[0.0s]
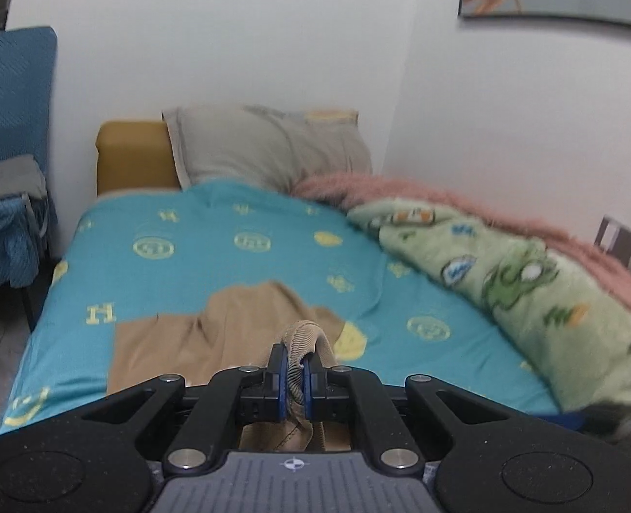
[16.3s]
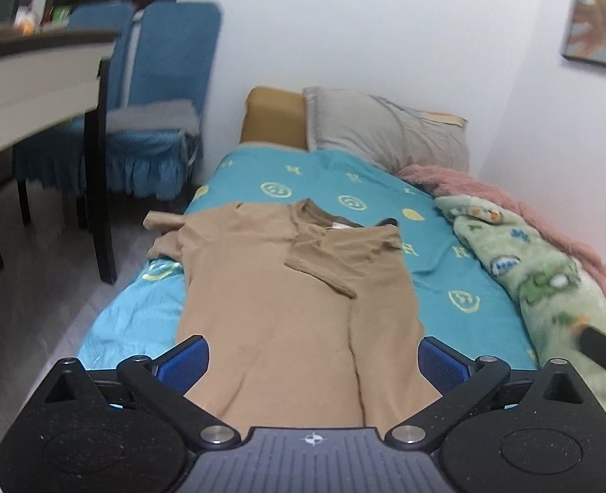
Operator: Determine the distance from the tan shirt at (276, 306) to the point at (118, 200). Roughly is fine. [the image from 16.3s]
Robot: They're about 47 inches apart.
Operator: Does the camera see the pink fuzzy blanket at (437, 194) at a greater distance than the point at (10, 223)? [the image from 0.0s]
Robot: yes
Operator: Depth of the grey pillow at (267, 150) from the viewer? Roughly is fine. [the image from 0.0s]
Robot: 41 inches, roughly.
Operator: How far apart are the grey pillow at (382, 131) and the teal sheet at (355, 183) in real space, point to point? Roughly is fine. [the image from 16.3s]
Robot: It's about 12 inches.
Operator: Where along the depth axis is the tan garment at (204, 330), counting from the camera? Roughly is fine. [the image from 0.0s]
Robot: Its depth is about 16 inches.
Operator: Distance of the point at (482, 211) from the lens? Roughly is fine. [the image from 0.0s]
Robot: It's roughly 33 inches from the lens.
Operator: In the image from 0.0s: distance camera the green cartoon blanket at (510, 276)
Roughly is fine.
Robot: Depth: 24 inches.
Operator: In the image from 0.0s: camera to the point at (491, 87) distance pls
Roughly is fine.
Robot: Somewhere near 39 inches.
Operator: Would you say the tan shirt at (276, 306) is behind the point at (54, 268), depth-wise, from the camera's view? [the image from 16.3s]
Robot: no
